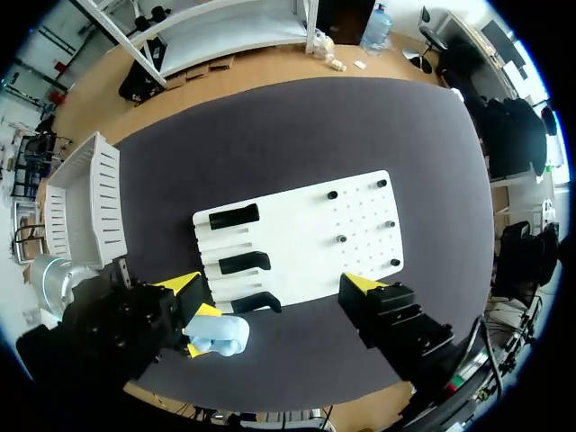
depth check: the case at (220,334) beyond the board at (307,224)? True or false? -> false
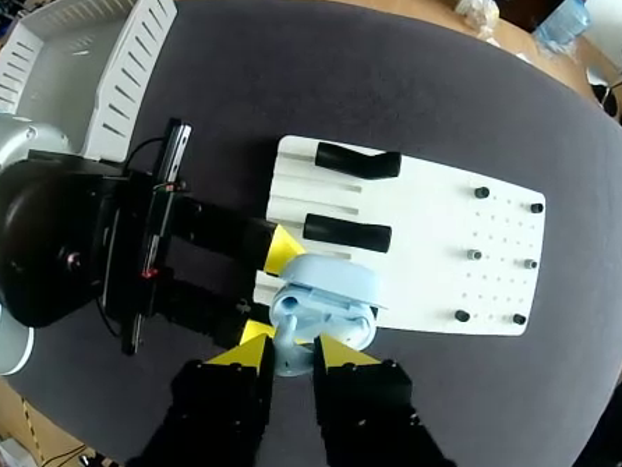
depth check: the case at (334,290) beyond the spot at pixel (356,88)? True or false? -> false
